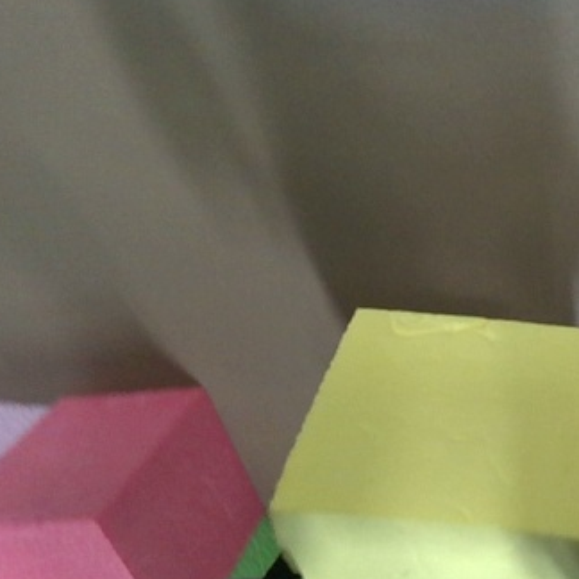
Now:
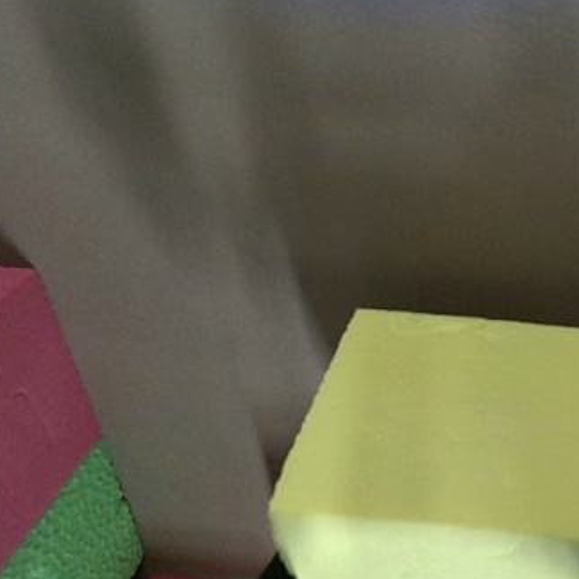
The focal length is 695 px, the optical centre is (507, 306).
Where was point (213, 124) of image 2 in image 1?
[312, 260]
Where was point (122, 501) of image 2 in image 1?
hidden
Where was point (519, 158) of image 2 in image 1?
[542, 245]
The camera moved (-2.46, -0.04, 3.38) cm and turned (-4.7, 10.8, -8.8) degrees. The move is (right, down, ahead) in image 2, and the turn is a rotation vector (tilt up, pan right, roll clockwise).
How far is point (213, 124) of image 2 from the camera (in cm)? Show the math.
Same point in image 1: (312, 260)
Lens distortion: small
With the camera's turn undone = (312, 260) rotated by (4.7, -10.8, 8.8) degrees = (173, 154)
Shift in x = 173 - 213 = -40 px
Pixels from centre = 173 - 507 = -334 px
Depth = (focal length × move right - pixels from centre × move ahead) / shift = (695 × (-2.46) - (-334) × 3.38) / (-40) = (-1709.7 - (-1128.92)) / (-40) = -580.78 / (-40) = 14.5 cm
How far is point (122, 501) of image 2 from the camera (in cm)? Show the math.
Same point in image 1: hidden, so can't triangulate
Depth ≈ 22.6 cm
